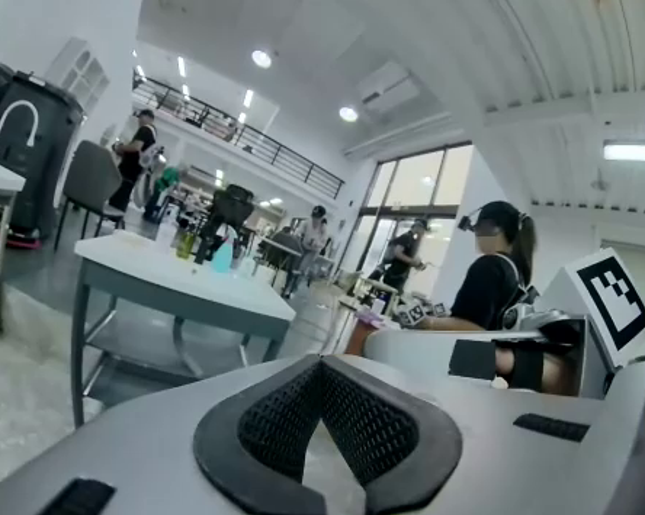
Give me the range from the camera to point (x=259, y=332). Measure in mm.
677 mm

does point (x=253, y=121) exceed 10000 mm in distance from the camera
no

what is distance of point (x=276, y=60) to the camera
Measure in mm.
4686 mm

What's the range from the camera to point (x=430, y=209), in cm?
449.7 cm

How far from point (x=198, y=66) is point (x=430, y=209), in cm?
725.0 cm

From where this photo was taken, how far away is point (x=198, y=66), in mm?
4355 mm

